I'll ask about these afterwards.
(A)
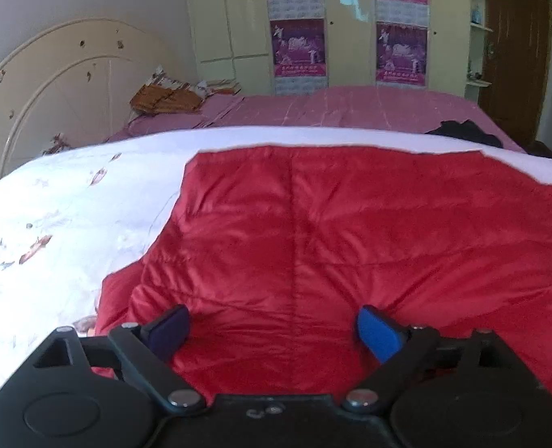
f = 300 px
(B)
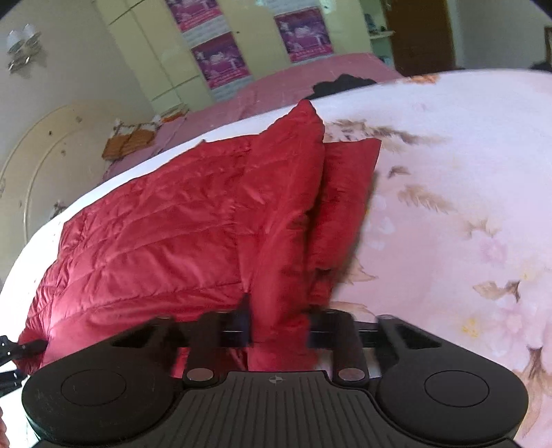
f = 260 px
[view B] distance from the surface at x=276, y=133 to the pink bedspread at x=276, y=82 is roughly 1.40m
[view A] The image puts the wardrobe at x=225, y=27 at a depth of 1.74m.
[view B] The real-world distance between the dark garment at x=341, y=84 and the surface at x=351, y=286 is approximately 0.92m.
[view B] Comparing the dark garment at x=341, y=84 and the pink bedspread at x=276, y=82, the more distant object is the pink bedspread.
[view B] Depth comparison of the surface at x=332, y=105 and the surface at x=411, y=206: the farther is the surface at x=332, y=105.
